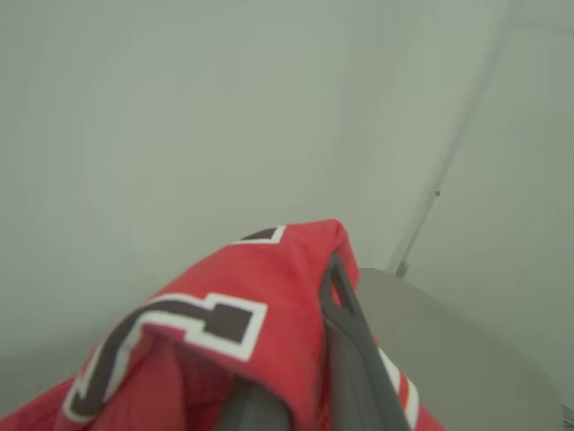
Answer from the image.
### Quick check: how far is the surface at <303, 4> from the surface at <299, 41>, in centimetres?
Roughly 4.5 cm.

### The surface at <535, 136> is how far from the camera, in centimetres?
Roughly 83.2 cm.

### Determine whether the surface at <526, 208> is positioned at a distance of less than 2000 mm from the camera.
Yep.

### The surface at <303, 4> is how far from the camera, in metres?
It's 0.469 m away.

